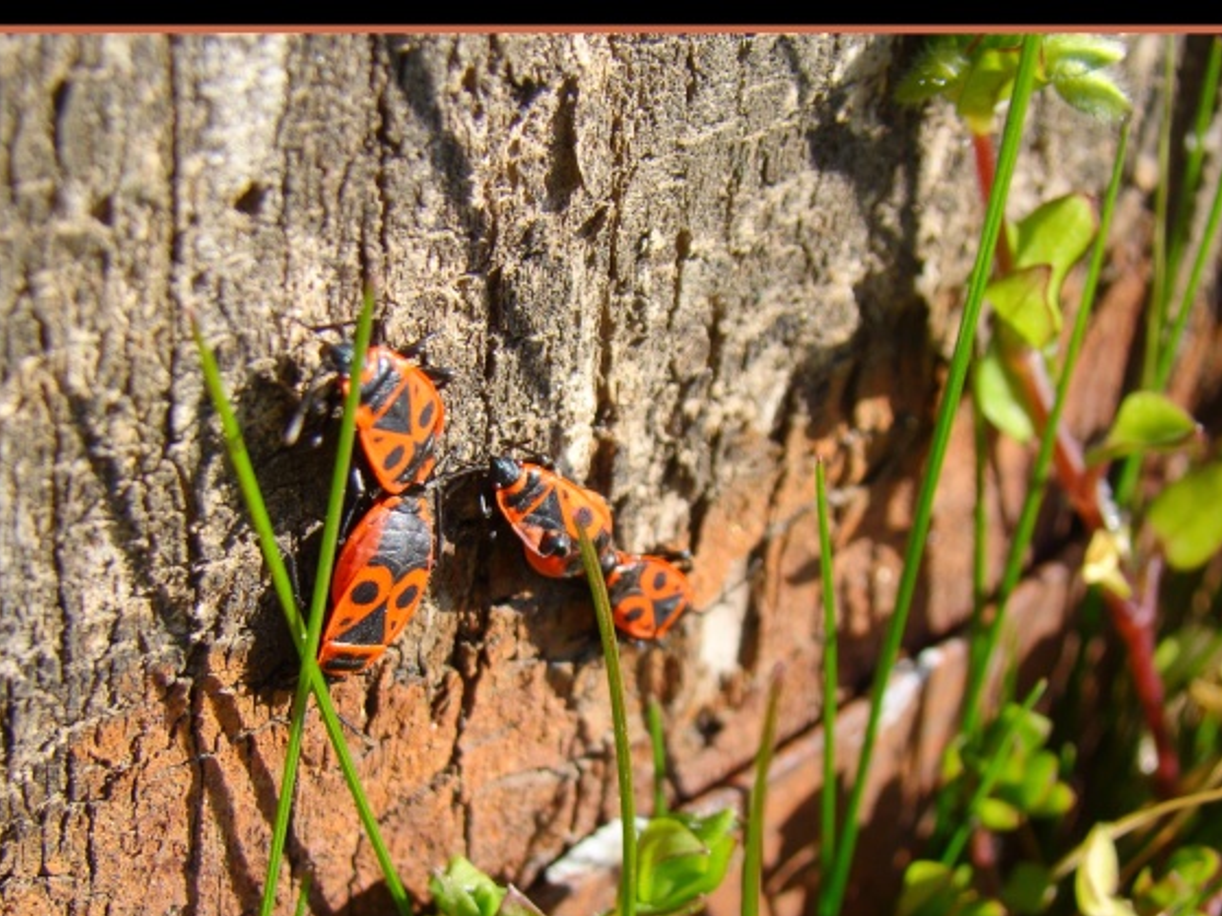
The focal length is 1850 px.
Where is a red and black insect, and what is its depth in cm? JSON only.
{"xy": [379, 582], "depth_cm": 7.9}
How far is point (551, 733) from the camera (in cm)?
9.2
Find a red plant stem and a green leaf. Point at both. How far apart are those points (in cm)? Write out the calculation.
Red plant stem: at (1091, 514), depth: about 10.2 cm
Green leaf: at (1052, 252), depth: about 9.2 cm
Offset across the image: about 1.4 cm
Depth offset = 10.2 - 9.2 = 1.0 cm
Total distance = sqrt(offset across the image^2 + depth offset^2) = sqrt(1.4^2 + 1.0^2) = 1.7 cm
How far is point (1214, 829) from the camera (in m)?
0.110
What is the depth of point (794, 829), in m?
0.100
